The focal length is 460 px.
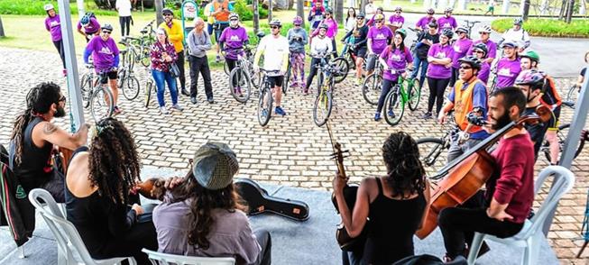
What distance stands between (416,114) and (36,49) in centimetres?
1154

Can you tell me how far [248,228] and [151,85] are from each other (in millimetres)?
6459

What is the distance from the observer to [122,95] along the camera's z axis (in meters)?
9.07

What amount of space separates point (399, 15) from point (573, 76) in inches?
183

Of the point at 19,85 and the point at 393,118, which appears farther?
the point at 19,85

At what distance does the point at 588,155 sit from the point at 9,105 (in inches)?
373

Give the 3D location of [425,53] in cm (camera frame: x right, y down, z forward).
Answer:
(254, -153, 894)

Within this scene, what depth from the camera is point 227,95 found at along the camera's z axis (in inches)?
365

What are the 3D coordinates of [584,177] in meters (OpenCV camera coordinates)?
(3.64, 0.56, 5.77)

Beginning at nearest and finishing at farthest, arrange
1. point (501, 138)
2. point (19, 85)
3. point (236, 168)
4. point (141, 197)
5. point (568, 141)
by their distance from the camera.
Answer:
1. point (236, 168)
2. point (501, 138)
3. point (568, 141)
4. point (141, 197)
5. point (19, 85)

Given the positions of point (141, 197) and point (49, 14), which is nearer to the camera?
point (141, 197)

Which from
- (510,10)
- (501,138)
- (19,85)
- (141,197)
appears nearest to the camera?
(501,138)

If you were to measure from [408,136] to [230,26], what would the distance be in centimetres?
668

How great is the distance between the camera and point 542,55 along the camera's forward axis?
46.9 feet

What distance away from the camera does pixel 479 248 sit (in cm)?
329

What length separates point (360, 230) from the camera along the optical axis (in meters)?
2.62

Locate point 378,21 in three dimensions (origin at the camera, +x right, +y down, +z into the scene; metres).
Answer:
(1.69, -2.25, 9.27)

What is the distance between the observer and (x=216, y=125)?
7.41 m

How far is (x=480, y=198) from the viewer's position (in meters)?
3.46

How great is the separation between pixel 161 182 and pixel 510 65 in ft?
18.0

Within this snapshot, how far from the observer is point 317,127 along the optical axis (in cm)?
752

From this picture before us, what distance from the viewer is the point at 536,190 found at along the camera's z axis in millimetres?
3314
